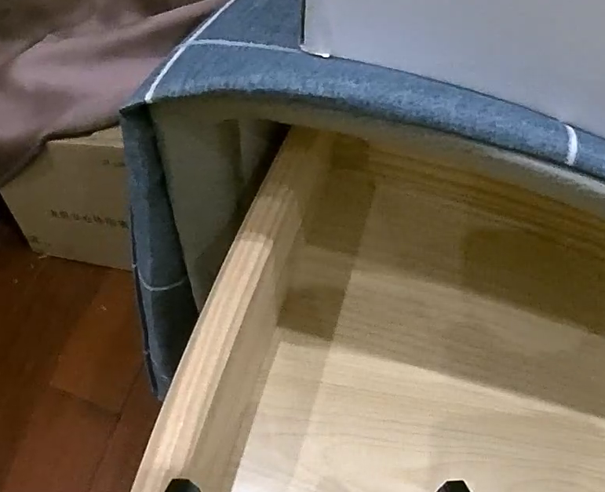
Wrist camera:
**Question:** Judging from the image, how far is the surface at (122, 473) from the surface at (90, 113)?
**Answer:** 16.1 inches.

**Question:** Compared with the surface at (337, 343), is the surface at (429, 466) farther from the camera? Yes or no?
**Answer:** No.

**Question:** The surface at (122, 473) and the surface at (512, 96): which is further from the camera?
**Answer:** The surface at (122, 473).

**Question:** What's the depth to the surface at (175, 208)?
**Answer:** 7.9 inches.

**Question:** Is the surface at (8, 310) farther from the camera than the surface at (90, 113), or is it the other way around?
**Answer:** The surface at (8, 310).

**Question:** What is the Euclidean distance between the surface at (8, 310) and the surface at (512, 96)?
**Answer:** 28.0 inches.

